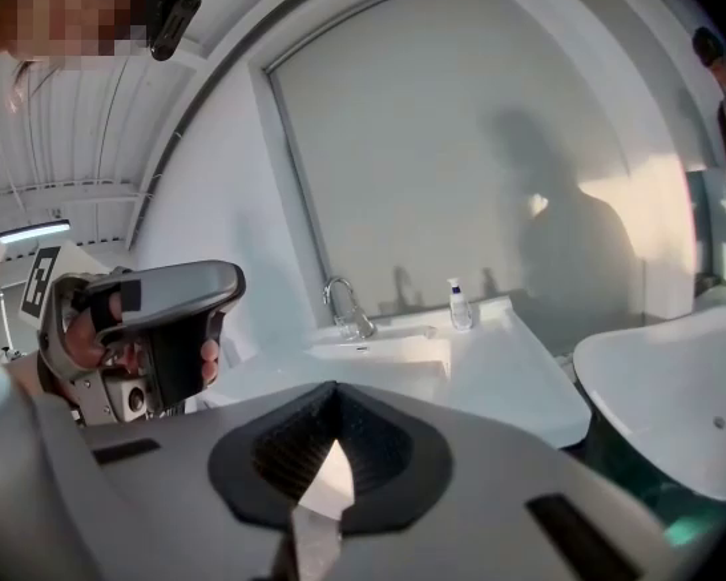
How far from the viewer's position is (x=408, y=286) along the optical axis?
83.7 cm

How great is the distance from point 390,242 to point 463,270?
31.4 cm

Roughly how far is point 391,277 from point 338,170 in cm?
54.0

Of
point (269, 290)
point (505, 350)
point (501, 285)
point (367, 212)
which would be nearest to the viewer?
point (505, 350)

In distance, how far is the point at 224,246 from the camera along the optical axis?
1024mm

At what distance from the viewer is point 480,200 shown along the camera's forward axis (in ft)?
2.161

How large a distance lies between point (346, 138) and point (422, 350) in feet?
3.020

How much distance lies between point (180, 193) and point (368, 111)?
156.1 centimetres

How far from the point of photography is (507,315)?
1.750ft

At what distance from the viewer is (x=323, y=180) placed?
0.860m

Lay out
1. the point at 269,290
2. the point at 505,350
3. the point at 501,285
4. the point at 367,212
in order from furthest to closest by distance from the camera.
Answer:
the point at 269,290 → the point at 367,212 → the point at 501,285 → the point at 505,350

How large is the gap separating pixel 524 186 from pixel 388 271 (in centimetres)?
63.3

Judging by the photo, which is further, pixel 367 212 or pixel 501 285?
pixel 367 212

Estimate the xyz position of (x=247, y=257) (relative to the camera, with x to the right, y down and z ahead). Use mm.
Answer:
(-610, -176, 959)

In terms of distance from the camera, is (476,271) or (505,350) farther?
(476,271)

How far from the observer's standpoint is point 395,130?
2.279ft

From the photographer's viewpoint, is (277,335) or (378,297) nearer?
(378,297)

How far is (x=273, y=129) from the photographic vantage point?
0.803m

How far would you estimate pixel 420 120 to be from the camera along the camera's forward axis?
648 mm

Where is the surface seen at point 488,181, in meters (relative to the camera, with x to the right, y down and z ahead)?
(0.473, -0.399, 0.629)

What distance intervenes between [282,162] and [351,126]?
0.374 m

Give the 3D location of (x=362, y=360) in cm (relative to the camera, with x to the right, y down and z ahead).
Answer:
(-0.1, 24.4, 67.5)

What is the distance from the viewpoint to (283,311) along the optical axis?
0.946 m
